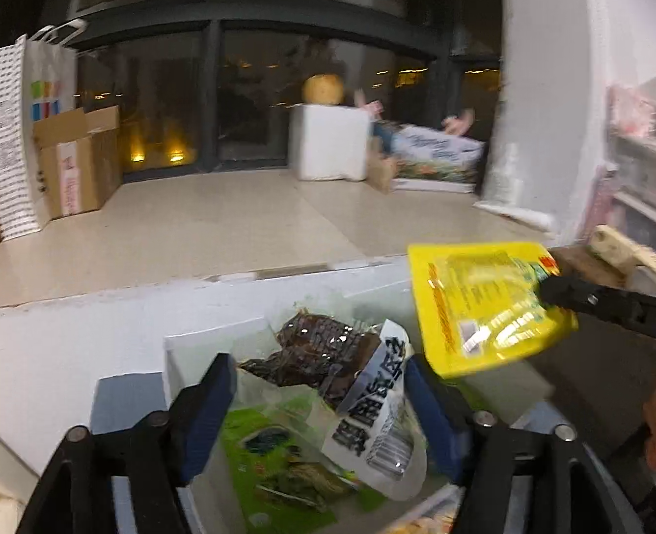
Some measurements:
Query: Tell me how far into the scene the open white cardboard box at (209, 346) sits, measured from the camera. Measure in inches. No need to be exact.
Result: About 10 inches
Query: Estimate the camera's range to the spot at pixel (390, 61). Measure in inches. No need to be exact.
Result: About 30 inches
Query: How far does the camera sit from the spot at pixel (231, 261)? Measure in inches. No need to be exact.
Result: About 13 inches
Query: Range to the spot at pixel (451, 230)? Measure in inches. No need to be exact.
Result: About 20 inches
